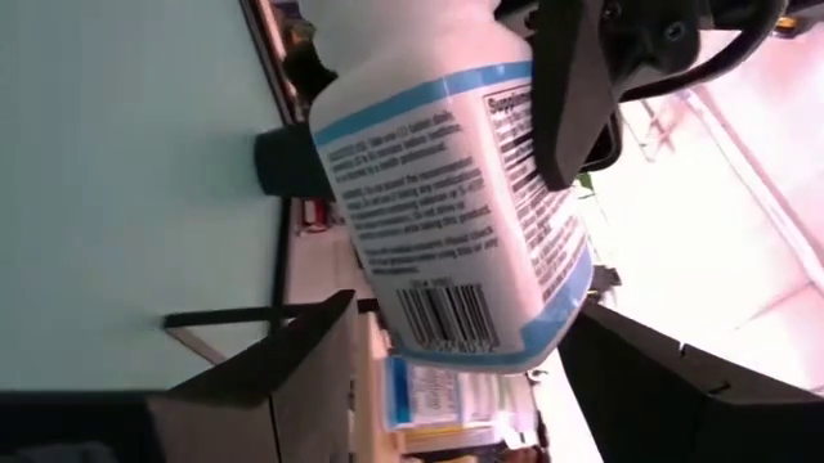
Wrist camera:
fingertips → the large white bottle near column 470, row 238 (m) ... 0.029
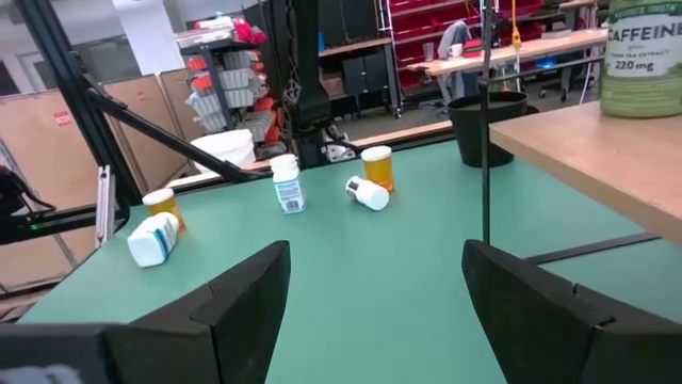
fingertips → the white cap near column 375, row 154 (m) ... 0.414
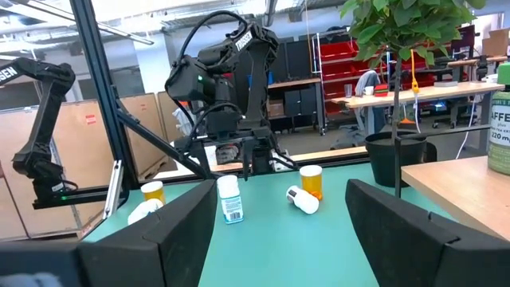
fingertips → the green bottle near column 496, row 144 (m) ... 0.223
